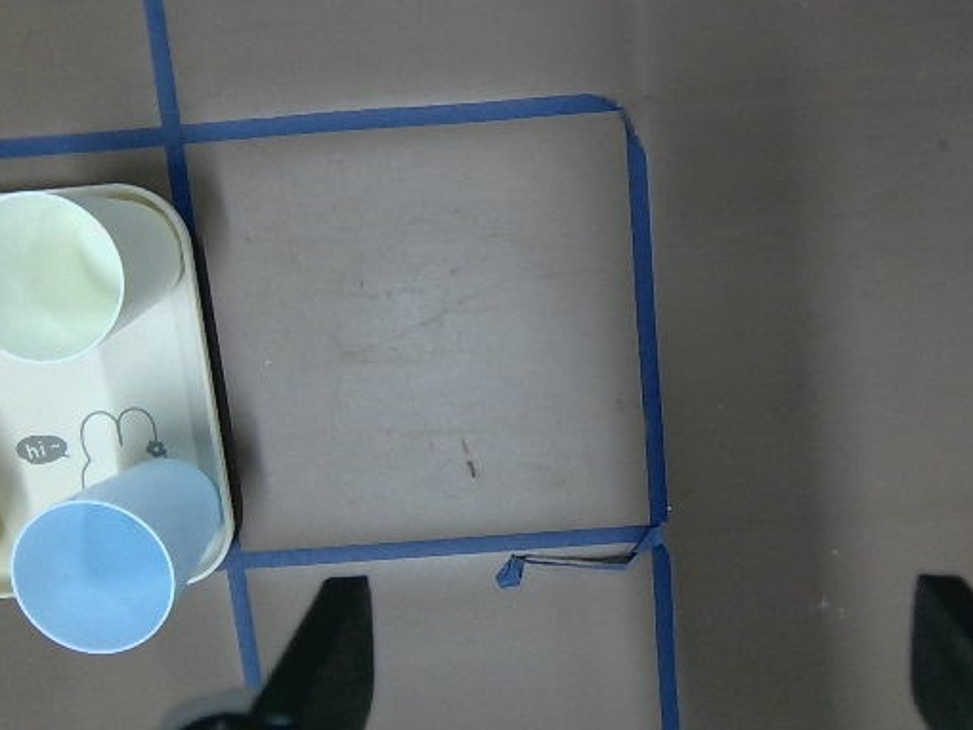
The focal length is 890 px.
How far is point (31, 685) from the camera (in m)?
0.512
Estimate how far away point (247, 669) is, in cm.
51.0
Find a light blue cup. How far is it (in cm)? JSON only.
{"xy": [104, 562], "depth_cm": 46.3}
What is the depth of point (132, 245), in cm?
41.2
